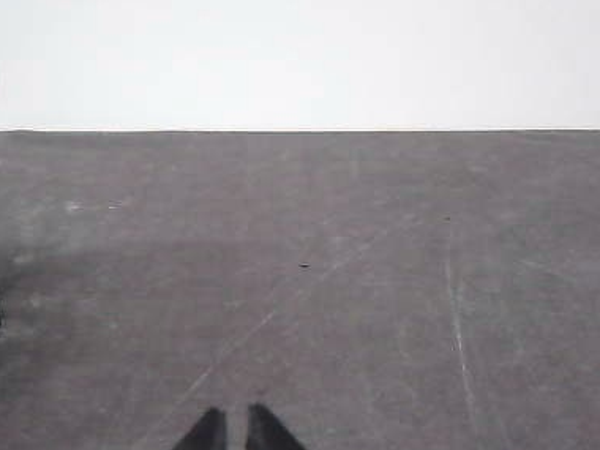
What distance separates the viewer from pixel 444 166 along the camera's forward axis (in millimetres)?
642

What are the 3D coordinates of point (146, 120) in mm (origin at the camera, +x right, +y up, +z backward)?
(-153, 104, -704)

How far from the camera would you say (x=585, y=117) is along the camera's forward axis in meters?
0.75

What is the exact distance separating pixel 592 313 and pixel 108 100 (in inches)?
18.69

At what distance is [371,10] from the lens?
2.246 ft

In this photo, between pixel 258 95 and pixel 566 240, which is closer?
pixel 566 240

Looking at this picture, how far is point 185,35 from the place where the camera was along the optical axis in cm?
67.5

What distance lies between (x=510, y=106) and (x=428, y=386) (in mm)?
451

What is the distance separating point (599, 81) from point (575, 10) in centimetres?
7.6

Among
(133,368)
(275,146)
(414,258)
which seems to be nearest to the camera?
(133,368)

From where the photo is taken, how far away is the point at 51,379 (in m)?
0.34

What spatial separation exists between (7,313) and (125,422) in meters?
0.12

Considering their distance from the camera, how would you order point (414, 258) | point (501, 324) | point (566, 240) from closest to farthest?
point (501, 324), point (414, 258), point (566, 240)

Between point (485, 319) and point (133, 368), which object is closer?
point (133, 368)

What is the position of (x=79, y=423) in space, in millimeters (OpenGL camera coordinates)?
(-101, -91, -317)

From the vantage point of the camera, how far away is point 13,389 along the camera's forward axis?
0.34 meters

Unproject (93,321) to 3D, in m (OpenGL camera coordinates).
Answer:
(-0.116, -0.054, -0.394)

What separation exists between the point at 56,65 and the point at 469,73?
1.306ft

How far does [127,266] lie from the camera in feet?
1.49

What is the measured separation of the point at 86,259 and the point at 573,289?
30.9 centimetres

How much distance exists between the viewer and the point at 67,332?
0.38m

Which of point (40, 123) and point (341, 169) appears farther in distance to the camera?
point (40, 123)

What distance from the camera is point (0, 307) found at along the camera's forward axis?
15.84 inches
